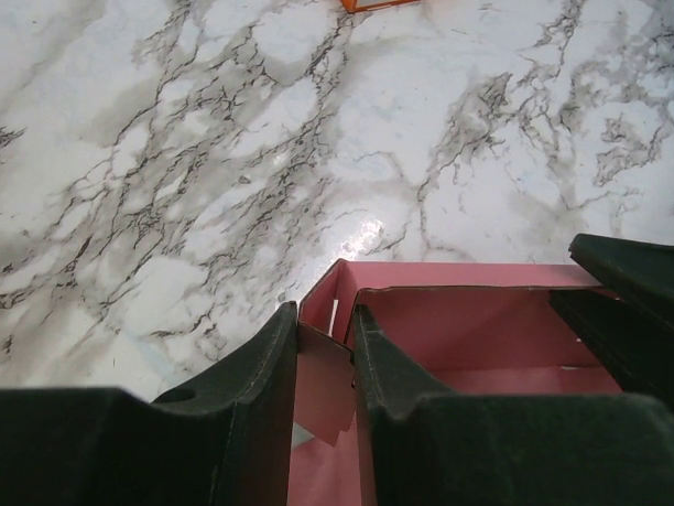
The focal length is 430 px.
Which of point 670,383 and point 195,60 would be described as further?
point 195,60

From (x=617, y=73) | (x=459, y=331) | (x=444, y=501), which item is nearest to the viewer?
(x=444, y=501)

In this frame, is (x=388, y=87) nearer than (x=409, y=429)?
No

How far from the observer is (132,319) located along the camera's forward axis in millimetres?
200

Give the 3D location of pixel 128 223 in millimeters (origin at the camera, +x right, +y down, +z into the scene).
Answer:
(-105, -15, 218)

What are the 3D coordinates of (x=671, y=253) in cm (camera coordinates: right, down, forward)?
(11.3, 0.0, 14.3)

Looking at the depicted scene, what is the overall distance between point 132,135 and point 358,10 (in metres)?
0.178

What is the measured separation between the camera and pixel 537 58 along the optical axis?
31.7cm

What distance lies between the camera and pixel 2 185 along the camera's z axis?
0.216m

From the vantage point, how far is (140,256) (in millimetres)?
212

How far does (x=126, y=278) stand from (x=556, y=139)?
277 mm

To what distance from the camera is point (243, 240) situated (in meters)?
0.224

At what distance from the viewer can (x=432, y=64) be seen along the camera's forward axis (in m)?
0.297

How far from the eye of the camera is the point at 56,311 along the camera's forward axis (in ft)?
0.644

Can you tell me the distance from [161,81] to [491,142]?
0.679ft

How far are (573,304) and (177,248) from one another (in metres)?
0.178

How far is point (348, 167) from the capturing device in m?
0.253

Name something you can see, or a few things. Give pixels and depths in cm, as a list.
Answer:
- paper box (475, 322): 17.6 cm
